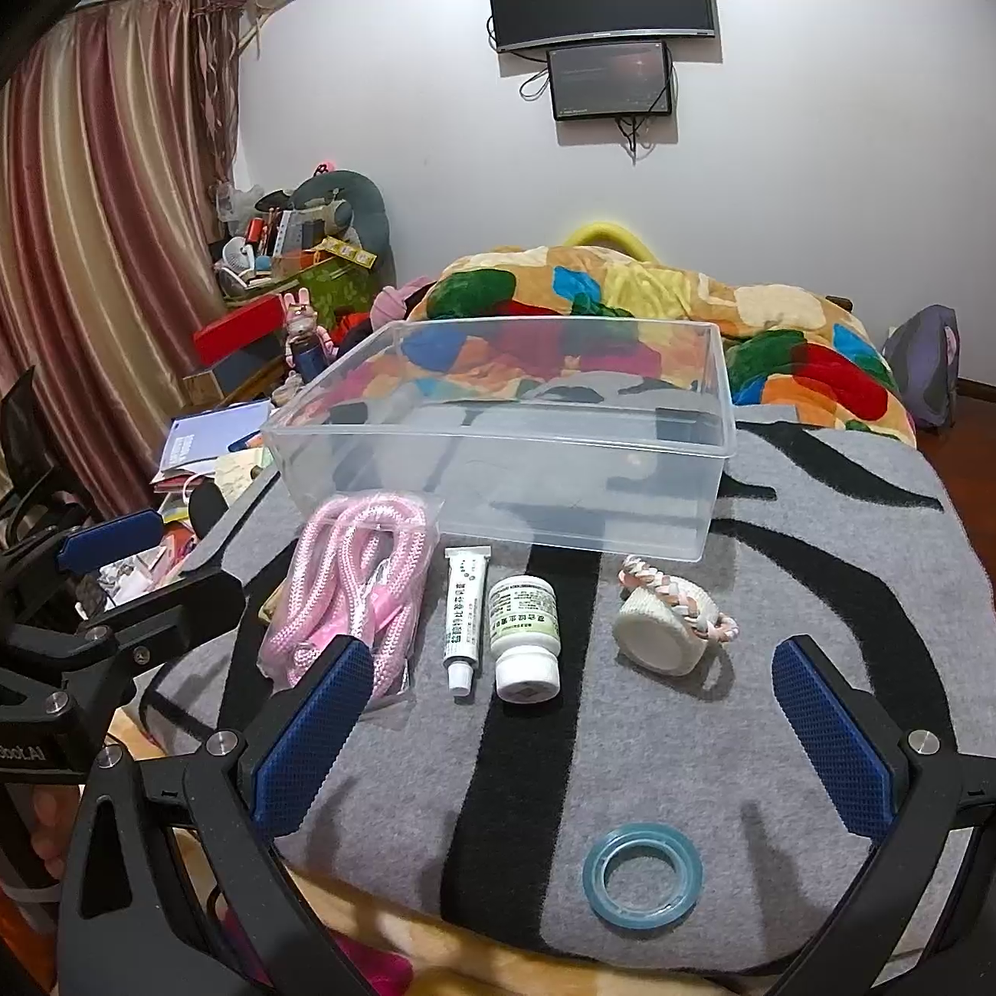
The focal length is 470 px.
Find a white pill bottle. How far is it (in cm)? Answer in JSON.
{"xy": [523, 620], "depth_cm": 18.4}
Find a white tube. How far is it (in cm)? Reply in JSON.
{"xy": [467, 561], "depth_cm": 23.6}
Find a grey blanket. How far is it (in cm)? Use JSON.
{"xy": [467, 814], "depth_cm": 14.8}
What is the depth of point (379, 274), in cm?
166.2
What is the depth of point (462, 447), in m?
0.213
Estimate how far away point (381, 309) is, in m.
0.975
